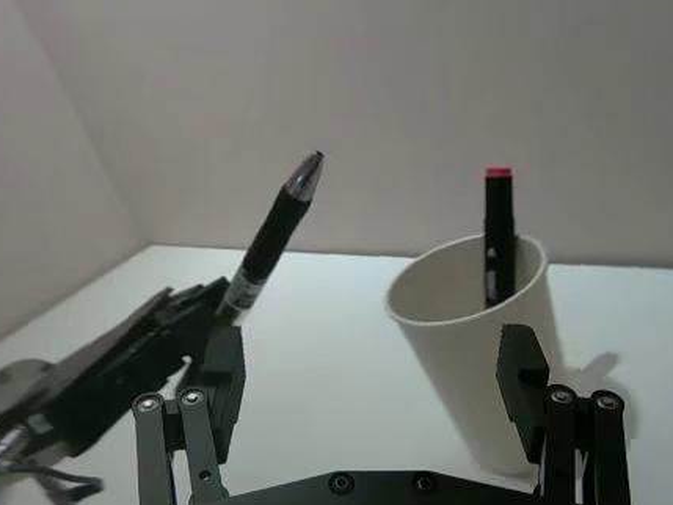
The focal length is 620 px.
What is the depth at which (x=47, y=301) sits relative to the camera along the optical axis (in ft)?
3.173

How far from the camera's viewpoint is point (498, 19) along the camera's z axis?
437 mm

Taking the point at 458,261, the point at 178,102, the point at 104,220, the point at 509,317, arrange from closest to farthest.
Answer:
the point at 509,317, the point at 458,261, the point at 178,102, the point at 104,220

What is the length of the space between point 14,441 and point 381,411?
0.797 feet

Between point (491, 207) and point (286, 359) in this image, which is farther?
point (286, 359)

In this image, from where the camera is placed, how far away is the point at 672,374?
36.5 centimetres

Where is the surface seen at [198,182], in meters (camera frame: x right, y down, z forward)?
(-0.194, -0.099, 0.859)

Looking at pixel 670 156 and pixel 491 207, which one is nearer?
pixel 491 207

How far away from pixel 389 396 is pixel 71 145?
0.751 m

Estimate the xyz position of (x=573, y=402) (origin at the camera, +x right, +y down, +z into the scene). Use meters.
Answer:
(0.056, 0.035, 0.148)

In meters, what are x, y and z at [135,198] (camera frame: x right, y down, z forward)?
(-0.337, -0.092, 1.028)

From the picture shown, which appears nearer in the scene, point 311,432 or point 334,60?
point 311,432

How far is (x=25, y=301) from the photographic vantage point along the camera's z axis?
3.093 feet

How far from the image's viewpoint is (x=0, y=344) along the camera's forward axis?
913mm

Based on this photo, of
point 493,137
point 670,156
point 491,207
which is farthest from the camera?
point 493,137

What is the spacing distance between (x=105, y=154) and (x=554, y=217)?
30.14 inches

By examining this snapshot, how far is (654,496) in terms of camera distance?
0.993 ft

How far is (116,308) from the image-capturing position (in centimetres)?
85.6

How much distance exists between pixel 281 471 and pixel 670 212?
32.6 cm

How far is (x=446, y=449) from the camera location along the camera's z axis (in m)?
0.383

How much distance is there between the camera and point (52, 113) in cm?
94.9

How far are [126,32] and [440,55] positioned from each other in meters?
0.463

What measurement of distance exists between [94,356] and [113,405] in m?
0.023
